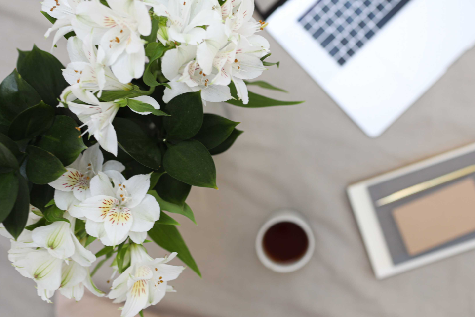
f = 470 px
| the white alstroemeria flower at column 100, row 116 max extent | 7.0 cm |
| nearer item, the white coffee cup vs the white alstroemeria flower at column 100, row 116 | The white alstroemeria flower |
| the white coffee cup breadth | 8.3 cm |
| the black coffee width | 6.2 cm |
